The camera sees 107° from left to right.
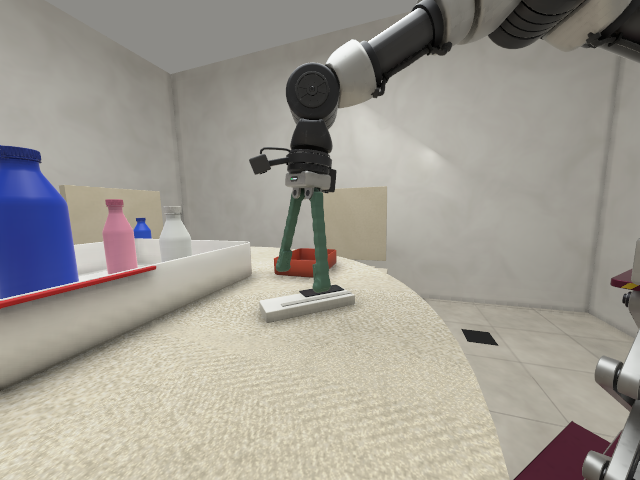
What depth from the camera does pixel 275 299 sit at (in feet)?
1.347

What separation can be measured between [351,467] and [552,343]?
2.175m

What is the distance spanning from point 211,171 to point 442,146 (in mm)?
2682

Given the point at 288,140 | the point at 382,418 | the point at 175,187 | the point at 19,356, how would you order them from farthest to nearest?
the point at 175,187 > the point at 288,140 > the point at 19,356 > the point at 382,418

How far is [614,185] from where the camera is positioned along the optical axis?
5.951ft

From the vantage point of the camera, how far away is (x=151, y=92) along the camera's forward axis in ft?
9.337

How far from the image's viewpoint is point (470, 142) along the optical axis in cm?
215.0

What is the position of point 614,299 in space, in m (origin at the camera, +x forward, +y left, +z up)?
(1.793, -2.221, -0.449)

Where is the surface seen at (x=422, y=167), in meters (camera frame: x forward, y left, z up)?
(2.297, -0.990, 0.701)

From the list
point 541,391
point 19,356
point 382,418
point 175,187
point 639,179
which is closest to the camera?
point 382,418

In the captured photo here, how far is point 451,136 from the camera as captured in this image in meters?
2.190

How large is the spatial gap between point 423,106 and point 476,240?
1352 mm

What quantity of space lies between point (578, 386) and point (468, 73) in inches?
93.69

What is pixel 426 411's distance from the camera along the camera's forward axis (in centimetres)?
20.0

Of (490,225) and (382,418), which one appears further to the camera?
(490,225)

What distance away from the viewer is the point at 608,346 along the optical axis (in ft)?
5.083

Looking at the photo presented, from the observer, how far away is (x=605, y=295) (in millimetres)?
1871

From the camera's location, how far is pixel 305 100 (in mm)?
313

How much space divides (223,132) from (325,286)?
125.58 inches

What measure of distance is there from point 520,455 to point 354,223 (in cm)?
140.2

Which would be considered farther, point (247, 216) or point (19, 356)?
point (247, 216)

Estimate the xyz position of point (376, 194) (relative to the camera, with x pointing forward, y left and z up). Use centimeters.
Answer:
(174.1, -41.4, 33.3)

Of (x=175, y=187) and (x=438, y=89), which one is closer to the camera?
(x=438, y=89)
